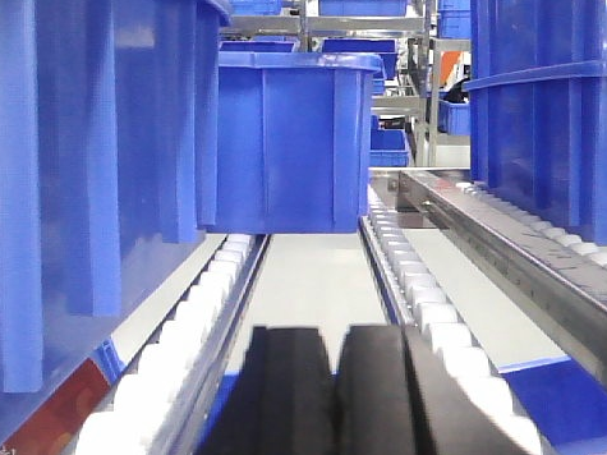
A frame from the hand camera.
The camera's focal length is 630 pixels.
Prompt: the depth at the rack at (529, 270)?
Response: Approximately 536 millimeters.

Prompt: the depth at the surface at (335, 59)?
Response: Approximately 553 millimeters.

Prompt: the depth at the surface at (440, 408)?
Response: Approximately 87 millimeters.

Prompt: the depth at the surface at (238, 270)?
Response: Approximately 504 millimeters.

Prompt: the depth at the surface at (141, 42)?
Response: Approximately 325 millimeters.

